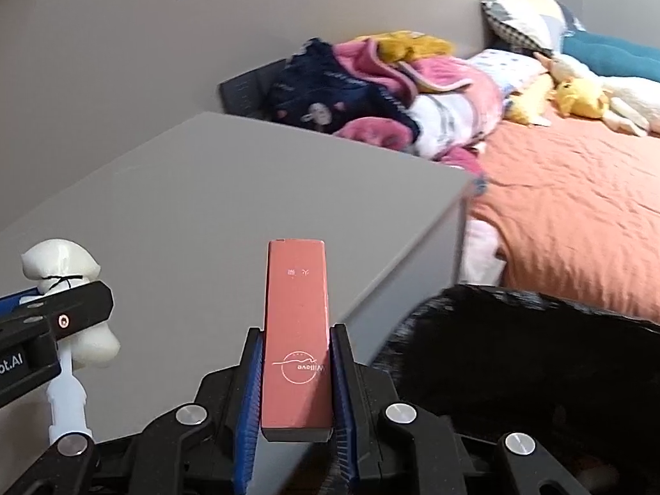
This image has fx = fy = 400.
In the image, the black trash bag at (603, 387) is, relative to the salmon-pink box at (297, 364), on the right.
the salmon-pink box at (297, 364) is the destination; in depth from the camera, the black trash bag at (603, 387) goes closer
